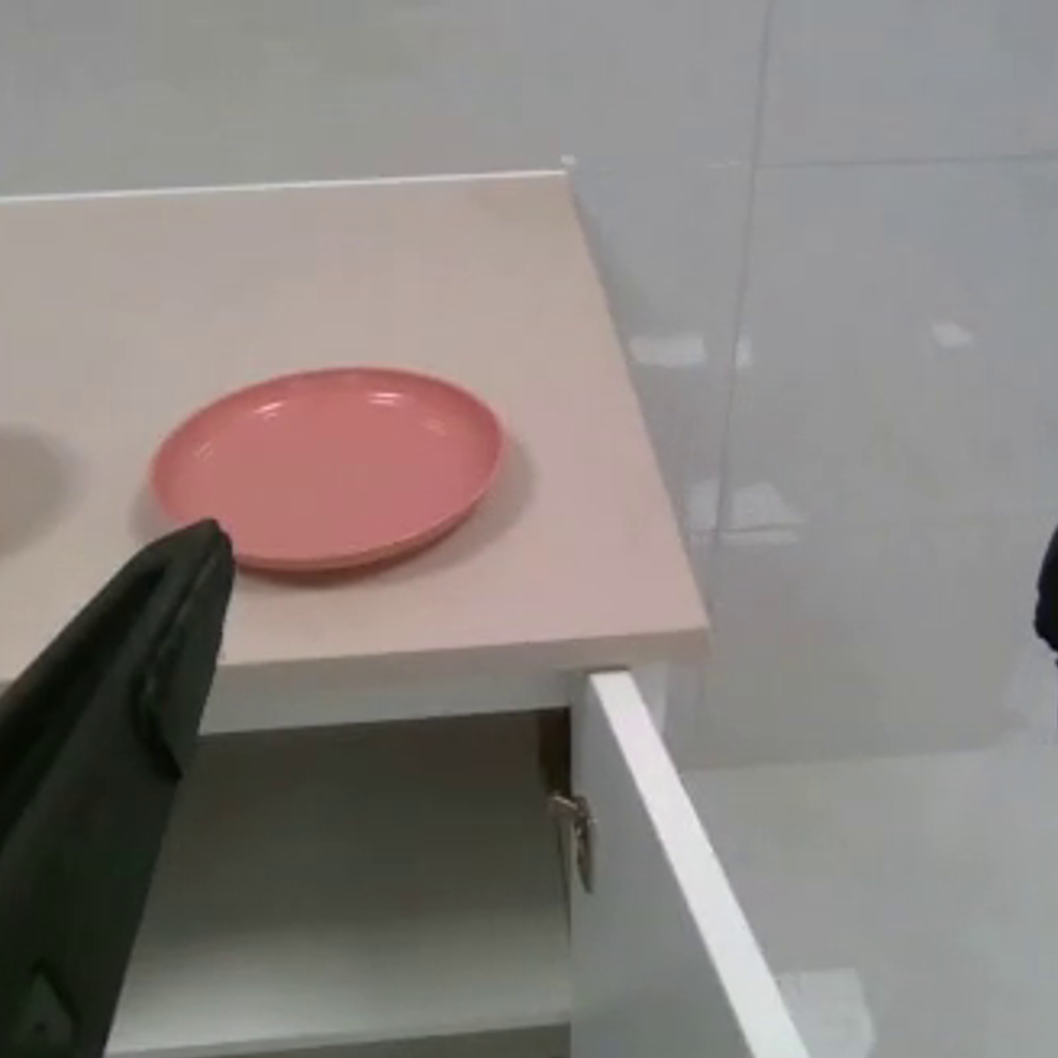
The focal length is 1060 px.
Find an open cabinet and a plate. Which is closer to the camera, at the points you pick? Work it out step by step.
Open cabinet: pixel (349, 937), depth ~ 72.2 cm
Plate: pixel (333, 462), depth ~ 53.5 cm
Depths: 53.5 < 72.2
Answer: plate
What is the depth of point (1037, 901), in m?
1.140
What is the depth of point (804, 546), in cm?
118.3
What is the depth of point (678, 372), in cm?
102.0
